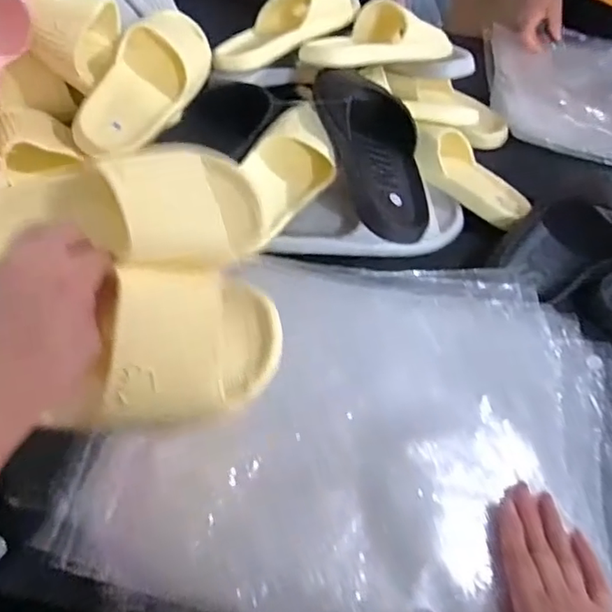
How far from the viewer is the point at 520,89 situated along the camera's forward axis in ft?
2.587

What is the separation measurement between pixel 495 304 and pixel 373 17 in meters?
0.427

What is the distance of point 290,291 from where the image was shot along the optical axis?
0.545 m

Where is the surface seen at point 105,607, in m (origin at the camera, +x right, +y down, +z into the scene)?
(-0.151, 0.220, 0.430)

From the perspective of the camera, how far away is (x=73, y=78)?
1.884ft

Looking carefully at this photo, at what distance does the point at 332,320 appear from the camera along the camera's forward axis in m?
0.544

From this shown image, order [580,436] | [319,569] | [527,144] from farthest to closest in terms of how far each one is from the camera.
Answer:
[527,144]
[580,436]
[319,569]

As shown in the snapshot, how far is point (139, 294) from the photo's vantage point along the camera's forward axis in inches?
13.47

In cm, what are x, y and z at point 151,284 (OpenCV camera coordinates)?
(-10.0, -1.5, 34.6)

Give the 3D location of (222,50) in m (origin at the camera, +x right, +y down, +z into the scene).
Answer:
(-0.109, -0.334, 0.671)

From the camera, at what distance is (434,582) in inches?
18.31

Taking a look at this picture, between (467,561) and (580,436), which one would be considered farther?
(580,436)

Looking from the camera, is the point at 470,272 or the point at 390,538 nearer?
the point at 390,538

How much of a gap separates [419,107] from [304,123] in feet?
0.772

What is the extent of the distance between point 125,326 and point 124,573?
0.669 feet

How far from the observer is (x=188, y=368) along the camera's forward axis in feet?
1.183

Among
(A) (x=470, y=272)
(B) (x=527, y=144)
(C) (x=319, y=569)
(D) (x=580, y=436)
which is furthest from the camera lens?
(B) (x=527, y=144)

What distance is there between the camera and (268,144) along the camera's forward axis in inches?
24.30

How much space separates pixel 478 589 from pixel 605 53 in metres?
0.901

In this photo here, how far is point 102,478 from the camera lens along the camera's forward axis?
17.80 inches

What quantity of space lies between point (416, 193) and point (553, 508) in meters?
0.316

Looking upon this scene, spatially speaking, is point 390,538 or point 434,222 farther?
point 434,222

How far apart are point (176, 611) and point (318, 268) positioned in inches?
12.75
